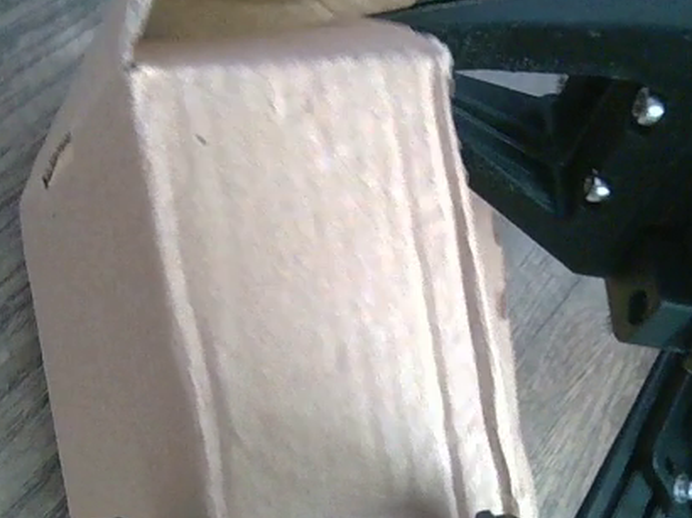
Which is at a greater distance from the camera, the spot at pixel (535,68) or the spot at pixel (2,43)?
the spot at pixel (2,43)
Which is at a greater distance from the camera, the spot at pixel (687,80) or the spot at pixel (235,493)?
the spot at pixel (687,80)
Which is at a greater distance from the camera, the spot at pixel (245,10) or the spot at pixel (5,117)?
the spot at pixel (5,117)
What's the z-distance of the spot at pixel (88,346) from the camera?
12.3 cm
Distance of the spot at pixel (687,80) relative to the spot at pixel (535,68)?
2.6 cm
distance the spot at pixel (88,346) and the spot at pixel (2,43)
10.1 cm
